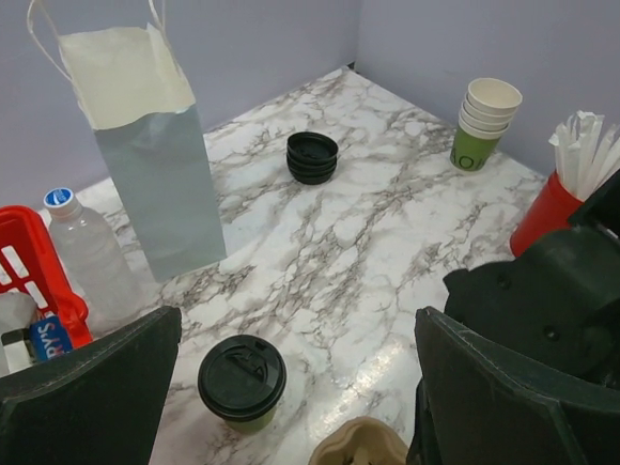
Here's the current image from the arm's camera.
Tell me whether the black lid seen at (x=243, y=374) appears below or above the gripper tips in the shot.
below

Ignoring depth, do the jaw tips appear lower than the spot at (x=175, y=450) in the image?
no

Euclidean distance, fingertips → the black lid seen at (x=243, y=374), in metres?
0.297 m

